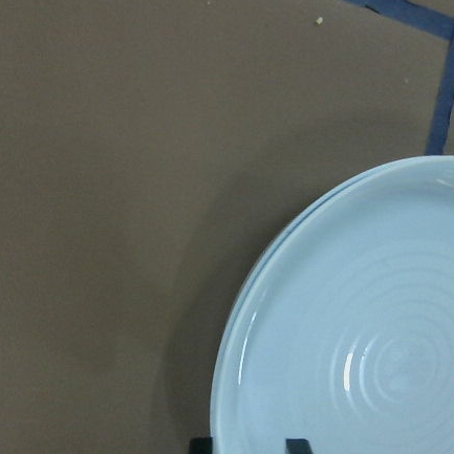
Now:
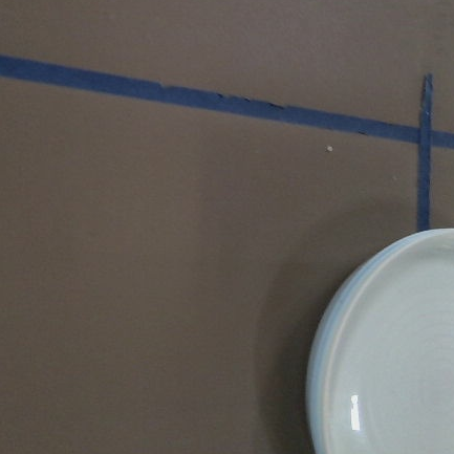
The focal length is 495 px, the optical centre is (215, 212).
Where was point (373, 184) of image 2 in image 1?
[375, 84]
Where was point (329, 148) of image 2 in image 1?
[319, 20]
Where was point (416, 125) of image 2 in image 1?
[452, 14]
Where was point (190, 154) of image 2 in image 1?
out of view
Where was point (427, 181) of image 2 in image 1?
[451, 96]
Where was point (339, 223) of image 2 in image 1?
[315, 130]
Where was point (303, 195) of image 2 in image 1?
[270, 80]
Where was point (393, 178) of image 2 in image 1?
[404, 82]
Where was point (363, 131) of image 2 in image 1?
[373, 6]
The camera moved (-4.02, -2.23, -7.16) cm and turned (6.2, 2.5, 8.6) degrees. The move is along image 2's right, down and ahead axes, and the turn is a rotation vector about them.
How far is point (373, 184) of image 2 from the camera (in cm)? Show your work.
Same point in image 1: (375, 84)
Lens distortion: small
Corrected for the turn = (375, 84) rotated by (-6.2, -2.5, -8.6) degrees = (332, 121)
Parallax in y = 121 - 184 = -63 px
Pixels from centre = 121 - 212 = -91 px
Depth = (focal length · move down - pixels from centre · move ahead) / parallax = (495 · (-2.23) - (-91) · (-7.16)) / (-63) = (-1103.85 - 651.56) / (-63) = -1755.41 / (-63) = 27.9 cm
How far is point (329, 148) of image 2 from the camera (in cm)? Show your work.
Same point in image 1: (319, 20)
Lens distortion: small
Corrected for the turn = (319, 20) rotated by (-6.2, -2.5, -8.6) degrees = (269, 69)
Parallax in y = 69 - 148 = -79 px
Pixels from centre = 69 - 212 = -143 px
Depth = (focal length · move down - pixels from centre · move ahead) / parallax = (495 · (-2.23) - (-143) · (-7.16)) / (-79) = (-1103.85 - 1023.88) / (-79) = -2127.73 / (-79) = 26.9 cm
